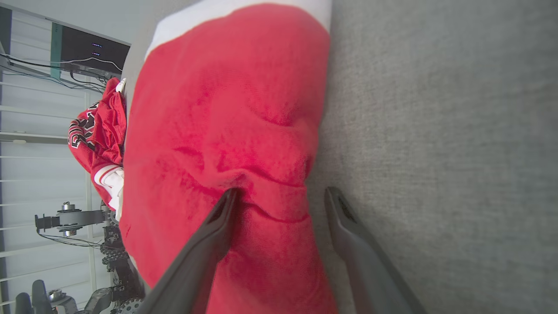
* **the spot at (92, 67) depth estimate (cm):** 122.5
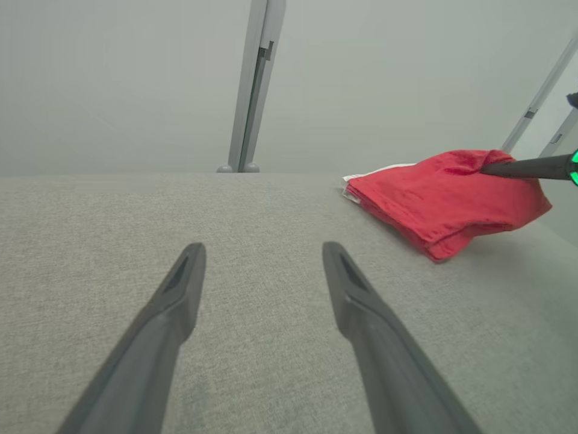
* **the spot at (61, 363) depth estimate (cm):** 13.8
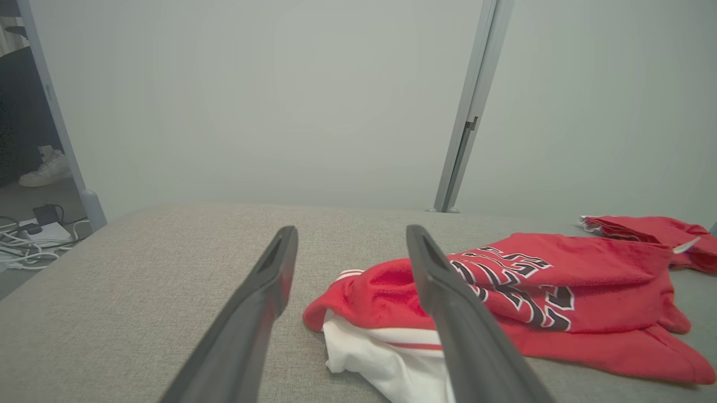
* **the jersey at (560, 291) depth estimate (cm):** 26.6
